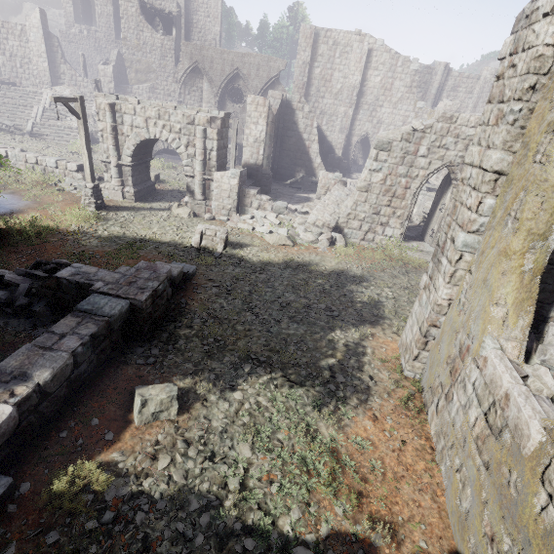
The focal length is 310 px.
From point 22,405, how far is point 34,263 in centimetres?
600

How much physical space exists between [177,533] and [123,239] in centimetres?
1110

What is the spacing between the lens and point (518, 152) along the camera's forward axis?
508cm

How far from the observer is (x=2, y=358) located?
20.5 feet

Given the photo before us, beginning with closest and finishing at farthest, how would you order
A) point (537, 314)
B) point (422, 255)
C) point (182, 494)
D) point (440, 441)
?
1. point (182, 494)
2. point (440, 441)
3. point (537, 314)
4. point (422, 255)

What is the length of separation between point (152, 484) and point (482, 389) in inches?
201

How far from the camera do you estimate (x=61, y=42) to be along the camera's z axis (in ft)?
134

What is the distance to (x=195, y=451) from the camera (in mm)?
5144

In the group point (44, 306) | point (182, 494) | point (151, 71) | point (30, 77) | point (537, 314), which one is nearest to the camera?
point (182, 494)

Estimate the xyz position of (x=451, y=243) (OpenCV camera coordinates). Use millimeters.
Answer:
(3581, -693, 6377)

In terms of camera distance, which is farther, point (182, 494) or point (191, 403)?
point (191, 403)

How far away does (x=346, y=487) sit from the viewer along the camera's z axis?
491 centimetres

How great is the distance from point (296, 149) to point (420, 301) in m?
19.6

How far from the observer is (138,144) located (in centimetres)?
1587

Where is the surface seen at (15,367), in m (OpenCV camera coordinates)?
(-4.11, 1.42, 4.95)

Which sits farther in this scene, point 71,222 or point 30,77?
point 30,77

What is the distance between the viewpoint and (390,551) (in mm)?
4244

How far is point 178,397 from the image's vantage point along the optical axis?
6082 mm

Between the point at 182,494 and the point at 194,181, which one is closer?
the point at 182,494

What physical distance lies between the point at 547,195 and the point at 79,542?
779 cm

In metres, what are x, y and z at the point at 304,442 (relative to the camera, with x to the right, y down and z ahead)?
(0.49, 2.91, 5.50)

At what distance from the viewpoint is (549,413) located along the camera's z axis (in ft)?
12.2

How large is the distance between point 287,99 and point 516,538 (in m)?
24.9
